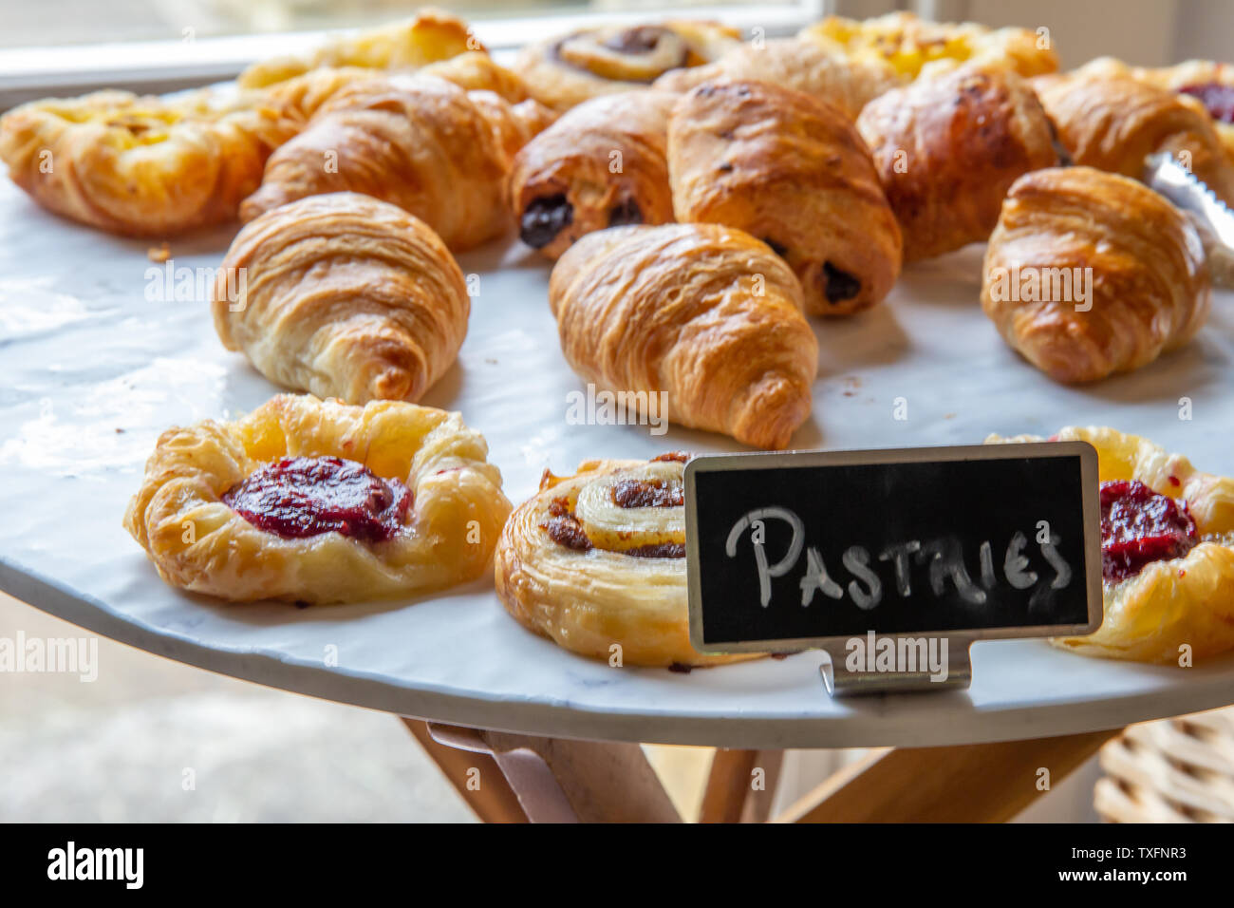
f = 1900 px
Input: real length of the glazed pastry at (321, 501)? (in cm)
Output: close to 9.7 centimetres
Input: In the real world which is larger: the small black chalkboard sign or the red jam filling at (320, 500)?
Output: The small black chalkboard sign, I'd say.
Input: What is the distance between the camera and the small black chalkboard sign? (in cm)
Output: I'd say 42.3 centimetres.
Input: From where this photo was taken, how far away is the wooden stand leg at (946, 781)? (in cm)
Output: 52.6 centimetres or so.
